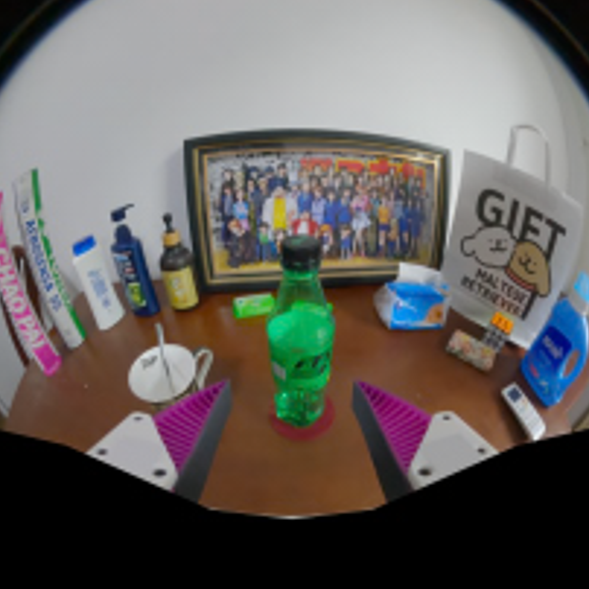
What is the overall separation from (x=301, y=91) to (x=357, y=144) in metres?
0.18

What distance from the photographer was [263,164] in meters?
0.48

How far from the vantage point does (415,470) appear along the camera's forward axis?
0.06m

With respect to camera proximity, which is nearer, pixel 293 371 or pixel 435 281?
pixel 293 371

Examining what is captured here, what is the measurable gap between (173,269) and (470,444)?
51.0cm

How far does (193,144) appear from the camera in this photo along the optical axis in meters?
0.42

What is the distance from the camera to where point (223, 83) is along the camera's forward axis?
39.9 cm

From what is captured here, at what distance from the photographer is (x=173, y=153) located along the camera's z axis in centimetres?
47.5

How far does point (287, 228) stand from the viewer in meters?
0.54

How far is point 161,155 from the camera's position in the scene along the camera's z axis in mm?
473

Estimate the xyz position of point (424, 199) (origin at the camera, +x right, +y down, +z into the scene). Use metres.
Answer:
(0.319, -0.230, 0.536)

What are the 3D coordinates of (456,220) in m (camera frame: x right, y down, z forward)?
(0.344, -0.155, 0.444)

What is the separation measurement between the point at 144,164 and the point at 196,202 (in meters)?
0.20

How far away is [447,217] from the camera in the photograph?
0.54m

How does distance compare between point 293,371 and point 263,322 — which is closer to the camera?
point 293,371

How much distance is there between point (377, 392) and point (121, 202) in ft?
2.26

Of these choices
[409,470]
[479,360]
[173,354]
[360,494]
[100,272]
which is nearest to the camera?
[409,470]

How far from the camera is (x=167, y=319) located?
502 mm

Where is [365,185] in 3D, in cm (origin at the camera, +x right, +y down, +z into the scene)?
(15.9, -24.1, 51.4)

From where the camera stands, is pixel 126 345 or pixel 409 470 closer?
pixel 409 470

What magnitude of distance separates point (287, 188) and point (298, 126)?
0.15 metres

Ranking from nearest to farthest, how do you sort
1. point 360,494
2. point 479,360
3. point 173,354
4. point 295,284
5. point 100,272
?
point 295,284 → point 360,494 → point 173,354 → point 479,360 → point 100,272

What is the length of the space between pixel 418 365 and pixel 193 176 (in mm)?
562
